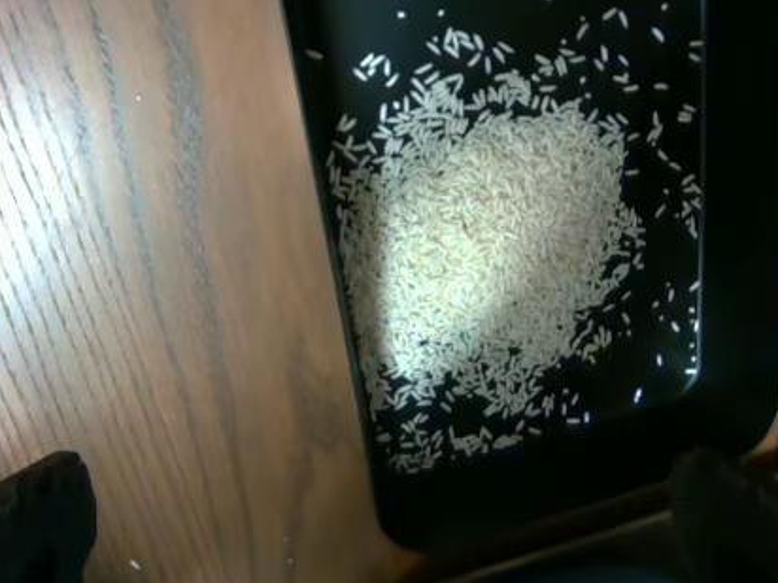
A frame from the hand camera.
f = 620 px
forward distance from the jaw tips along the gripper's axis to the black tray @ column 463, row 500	5 in
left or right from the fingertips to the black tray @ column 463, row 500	Right
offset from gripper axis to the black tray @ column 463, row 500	2 in to the right, 6 in down
